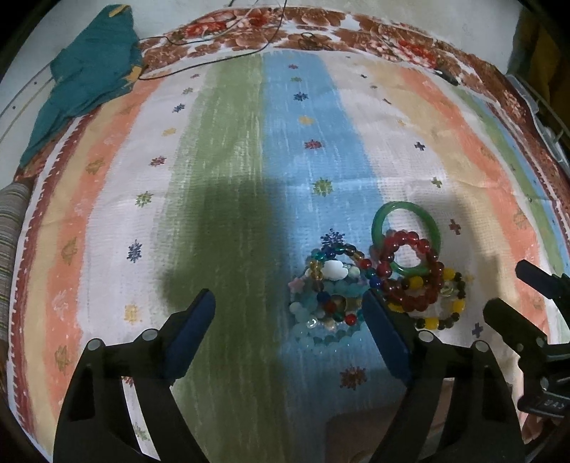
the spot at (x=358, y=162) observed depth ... 222 mm
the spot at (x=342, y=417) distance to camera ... 123 mm
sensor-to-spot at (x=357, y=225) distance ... 193 mm
